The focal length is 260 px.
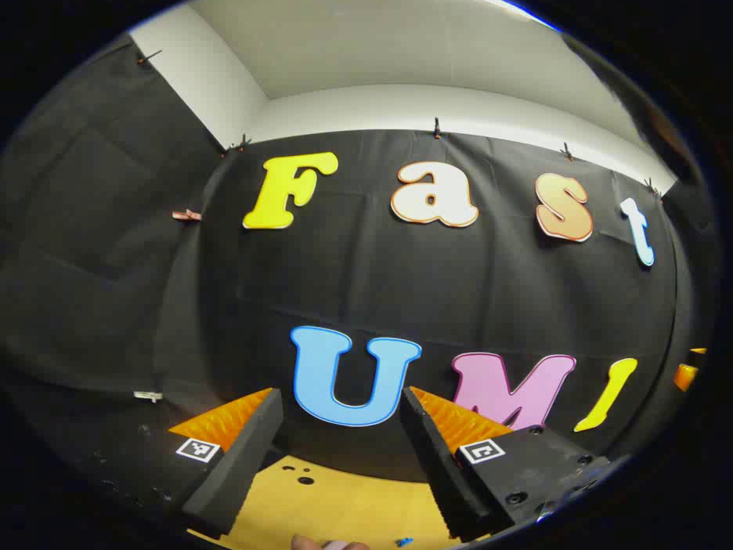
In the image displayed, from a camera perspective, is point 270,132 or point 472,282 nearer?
point 472,282

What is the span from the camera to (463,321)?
0.606 meters

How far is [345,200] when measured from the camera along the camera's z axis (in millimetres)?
752

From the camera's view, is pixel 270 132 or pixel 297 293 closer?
pixel 297 293

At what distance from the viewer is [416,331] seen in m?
0.616

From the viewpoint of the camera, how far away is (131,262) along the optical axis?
54.0 cm

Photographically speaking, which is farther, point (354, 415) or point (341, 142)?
point (341, 142)

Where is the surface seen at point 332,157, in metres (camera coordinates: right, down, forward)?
(-0.112, -0.484, 0.813)

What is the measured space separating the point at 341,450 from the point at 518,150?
1.311 m

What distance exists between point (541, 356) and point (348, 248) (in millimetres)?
657

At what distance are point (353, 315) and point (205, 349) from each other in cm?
51.0

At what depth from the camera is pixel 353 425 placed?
0.565 meters

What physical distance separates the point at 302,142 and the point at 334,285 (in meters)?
0.687

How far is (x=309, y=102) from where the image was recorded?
1156 millimetres

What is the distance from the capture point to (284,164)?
2.750 feet

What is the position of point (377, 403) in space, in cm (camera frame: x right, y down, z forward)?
(3.9, 38.0, 57.6)

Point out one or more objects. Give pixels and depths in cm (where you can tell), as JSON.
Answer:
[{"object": "yellow bench", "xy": [339, 508]}, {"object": "tiny blue scrap", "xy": [404, 542]}, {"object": "black cloth wall", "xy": [322, 287], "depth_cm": 68.2}]

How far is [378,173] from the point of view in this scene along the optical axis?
0.766m
